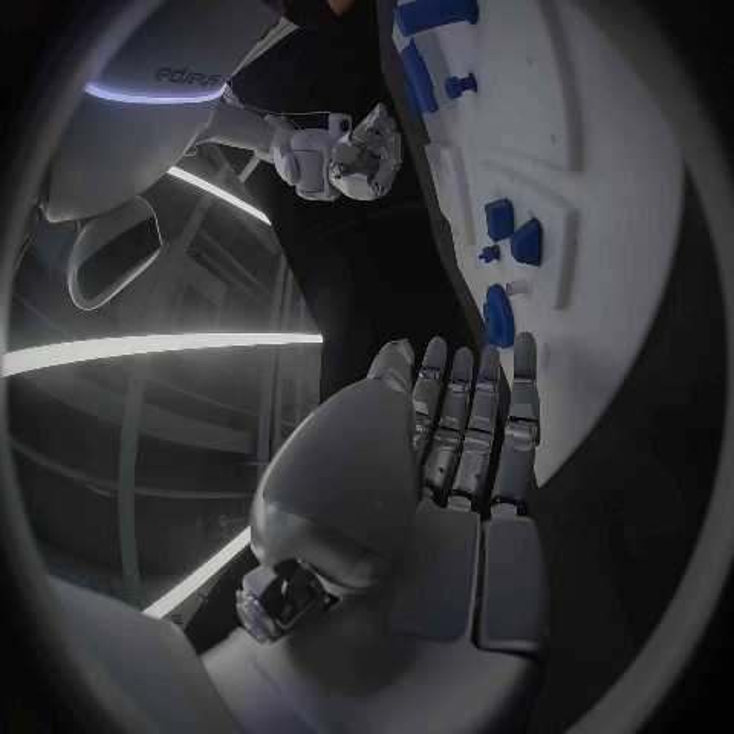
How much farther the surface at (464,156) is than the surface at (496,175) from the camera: 5.6 cm.
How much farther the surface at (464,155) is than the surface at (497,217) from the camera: 5.0 cm.
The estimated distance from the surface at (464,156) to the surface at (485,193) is 6.8 cm.
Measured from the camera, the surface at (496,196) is 11.7 cm away.
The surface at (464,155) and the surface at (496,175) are 8.9 cm apart.
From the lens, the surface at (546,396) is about 12.8 cm away.
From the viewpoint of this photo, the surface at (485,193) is 13.3 cm away.
